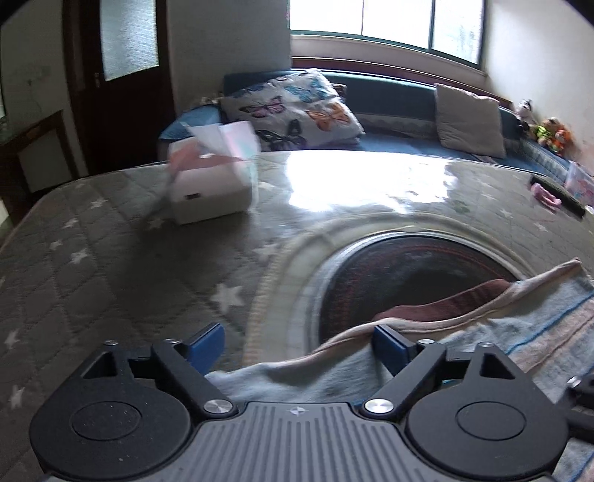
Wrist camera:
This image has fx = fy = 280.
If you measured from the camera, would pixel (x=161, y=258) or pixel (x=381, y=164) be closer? pixel (x=161, y=258)
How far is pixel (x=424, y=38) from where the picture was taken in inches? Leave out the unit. 69.6
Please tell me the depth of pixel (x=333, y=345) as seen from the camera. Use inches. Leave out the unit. 6.1
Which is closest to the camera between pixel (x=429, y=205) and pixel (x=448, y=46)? pixel (x=429, y=205)
